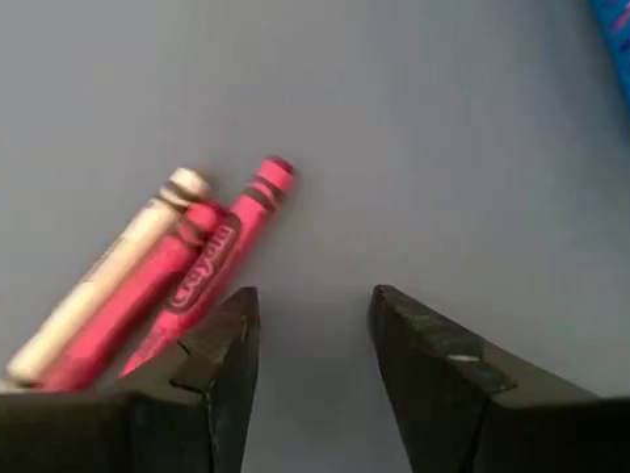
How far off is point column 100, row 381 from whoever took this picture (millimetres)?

103 millimetres or so.

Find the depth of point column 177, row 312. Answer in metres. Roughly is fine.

Roughly 0.10 metres from the viewpoint.

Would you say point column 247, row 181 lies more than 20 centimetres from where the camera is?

No

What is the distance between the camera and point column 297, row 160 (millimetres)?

Its depth is about 120 millimetres.

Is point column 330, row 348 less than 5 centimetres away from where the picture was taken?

No

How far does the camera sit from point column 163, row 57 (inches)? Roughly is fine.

The depth is 5 inches.

